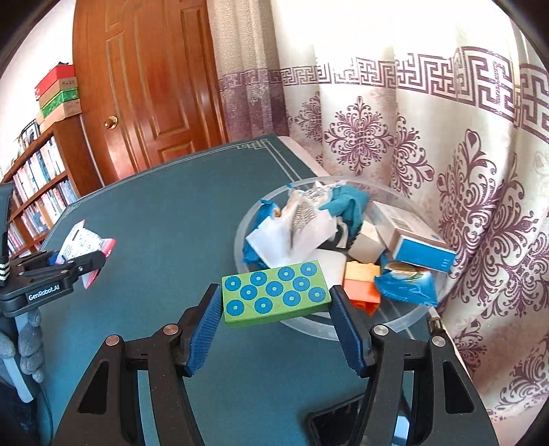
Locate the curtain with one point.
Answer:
(463, 172)

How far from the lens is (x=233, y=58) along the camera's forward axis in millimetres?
450

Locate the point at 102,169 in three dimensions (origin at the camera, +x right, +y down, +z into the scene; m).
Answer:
(-0.977, -0.354, 0.854)

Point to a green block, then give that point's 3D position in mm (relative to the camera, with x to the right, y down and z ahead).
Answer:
[275, 297], at (0, 36, 111)

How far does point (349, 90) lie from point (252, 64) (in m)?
0.358

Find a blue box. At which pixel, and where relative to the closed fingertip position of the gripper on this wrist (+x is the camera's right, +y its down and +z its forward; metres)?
(424, 254), offset (0.116, -0.019, 0.007)

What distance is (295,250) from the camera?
188 millimetres

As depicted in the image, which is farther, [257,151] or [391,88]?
[257,151]

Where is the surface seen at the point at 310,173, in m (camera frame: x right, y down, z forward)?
(0.065, -0.107, 0.371)

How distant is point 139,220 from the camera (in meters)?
0.331

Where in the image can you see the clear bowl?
[408,323]

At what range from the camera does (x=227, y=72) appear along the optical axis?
473 millimetres

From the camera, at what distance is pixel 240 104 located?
1.788 ft

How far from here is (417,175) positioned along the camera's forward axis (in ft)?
0.701

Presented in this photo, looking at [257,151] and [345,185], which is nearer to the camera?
[345,185]

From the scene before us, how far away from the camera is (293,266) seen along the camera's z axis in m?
0.123

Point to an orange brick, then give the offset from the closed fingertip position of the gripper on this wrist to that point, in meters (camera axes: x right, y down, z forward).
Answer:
(362, 286), offset (0.069, 0.008, 0.027)

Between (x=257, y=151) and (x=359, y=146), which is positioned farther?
(x=257, y=151)

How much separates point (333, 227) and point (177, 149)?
1045 mm

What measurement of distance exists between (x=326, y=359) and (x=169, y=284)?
0.609 feet

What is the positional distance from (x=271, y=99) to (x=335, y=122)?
35.5 cm

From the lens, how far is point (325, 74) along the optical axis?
0.834 feet
